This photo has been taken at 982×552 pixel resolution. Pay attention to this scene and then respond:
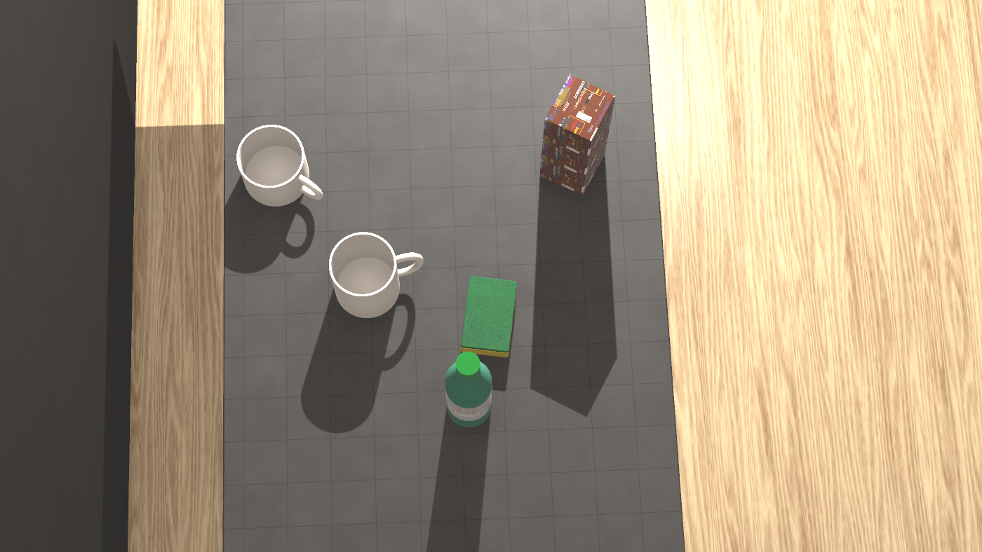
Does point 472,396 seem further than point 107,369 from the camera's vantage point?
No

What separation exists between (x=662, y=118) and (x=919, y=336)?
1.957ft

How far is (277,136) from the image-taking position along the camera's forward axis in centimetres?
249.5

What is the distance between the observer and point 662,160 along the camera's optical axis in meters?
3.224

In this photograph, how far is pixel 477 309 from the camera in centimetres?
243.3

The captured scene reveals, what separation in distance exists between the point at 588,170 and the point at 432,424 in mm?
403

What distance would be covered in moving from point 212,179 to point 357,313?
0.856 m

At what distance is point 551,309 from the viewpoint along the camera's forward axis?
2467 millimetres

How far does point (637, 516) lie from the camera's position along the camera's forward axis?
2.384 meters

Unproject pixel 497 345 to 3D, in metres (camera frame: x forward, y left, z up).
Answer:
(2.418, -0.009, -0.094)

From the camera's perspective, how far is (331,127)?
8.346ft

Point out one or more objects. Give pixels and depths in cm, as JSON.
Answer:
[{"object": "bottle", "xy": [468, 391], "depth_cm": 226.2}, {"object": "mug", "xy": [275, 166], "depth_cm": 252.2}]

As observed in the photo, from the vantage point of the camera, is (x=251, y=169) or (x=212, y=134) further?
(x=212, y=134)

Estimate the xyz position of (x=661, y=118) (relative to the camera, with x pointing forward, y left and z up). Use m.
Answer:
(3.249, -0.308, 0.285)

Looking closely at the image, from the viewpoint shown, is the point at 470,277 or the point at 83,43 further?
the point at 83,43

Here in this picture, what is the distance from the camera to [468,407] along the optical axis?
90.66 inches

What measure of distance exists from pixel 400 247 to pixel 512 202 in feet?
0.554

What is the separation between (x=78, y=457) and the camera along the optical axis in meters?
2.665
